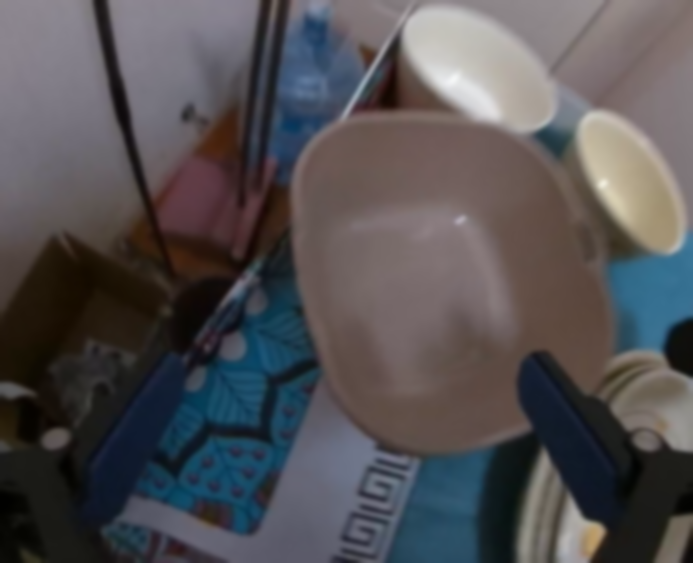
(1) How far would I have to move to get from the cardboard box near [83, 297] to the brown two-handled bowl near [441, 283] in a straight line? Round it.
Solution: The direct distance between the cardboard box near [83, 297] and the brown two-handled bowl near [441, 283] works out to 92 centimeters.
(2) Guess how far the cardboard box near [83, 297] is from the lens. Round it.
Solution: The z-distance from the camera to the cardboard box near [83, 297] is 85 centimeters.
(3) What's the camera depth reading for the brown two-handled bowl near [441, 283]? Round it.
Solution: Relative to the camera, the brown two-handled bowl near [441, 283] sits at a depth of 25 centimeters.
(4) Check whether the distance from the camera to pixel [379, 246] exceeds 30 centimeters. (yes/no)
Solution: No
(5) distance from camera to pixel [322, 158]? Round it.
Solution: In camera coordinates, pixel [322, 158] has a depth of 19 centimeters.
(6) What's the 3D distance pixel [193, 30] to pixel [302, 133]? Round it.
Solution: As the crow flies, pixel [193, 30] to pixel [302, 133] is 33 centimeters.
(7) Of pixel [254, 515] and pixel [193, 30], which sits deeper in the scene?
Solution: In terms of distance to the camera, between pixel [254, 515] and pixel [193, 30] the larger belongs to pixel [193, 30].
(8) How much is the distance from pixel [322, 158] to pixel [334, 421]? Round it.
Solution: Between pixel [322, 158] and pixel [334, 421], the distance is 14 centimeters.
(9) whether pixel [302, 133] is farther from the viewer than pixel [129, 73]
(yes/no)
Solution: Yes
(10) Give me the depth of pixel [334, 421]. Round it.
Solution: The camera sees pixel [334, 421] at a depth of 21 centimeters.
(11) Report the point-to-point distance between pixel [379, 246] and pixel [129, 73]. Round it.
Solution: The estimated distance from pixel [129, 73] to pixel [379, 246] is 64 centimeters.
